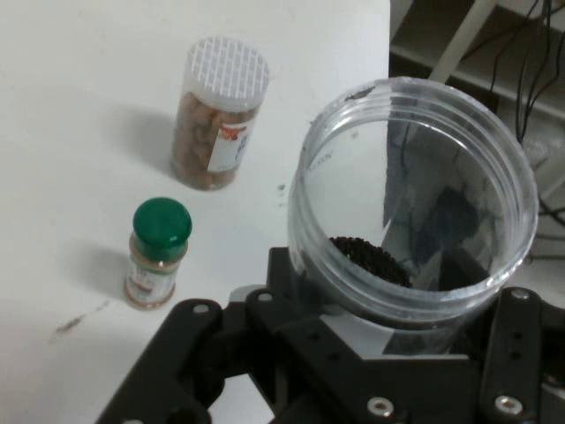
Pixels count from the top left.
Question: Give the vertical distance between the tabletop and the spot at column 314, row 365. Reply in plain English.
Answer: Its height is 28.9 centimetres.

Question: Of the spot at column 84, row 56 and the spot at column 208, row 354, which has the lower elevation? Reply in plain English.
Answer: The spot at column 84, row 56 is lower.

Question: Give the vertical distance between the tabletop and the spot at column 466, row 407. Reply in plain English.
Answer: Its height is 29.6 centimetres.

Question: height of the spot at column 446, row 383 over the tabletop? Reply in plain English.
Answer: It's 29.1 centimetres up.

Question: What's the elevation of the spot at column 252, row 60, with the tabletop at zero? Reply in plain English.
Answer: It's 12.1 centimetres up.

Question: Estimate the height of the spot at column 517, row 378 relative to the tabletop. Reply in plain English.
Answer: Its height is 29.8 centimetres.

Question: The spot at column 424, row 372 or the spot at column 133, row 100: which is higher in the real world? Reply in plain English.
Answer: It's the spot at column 424, row 372.

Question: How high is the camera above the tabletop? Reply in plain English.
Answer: It's 38.8 centimetres up.

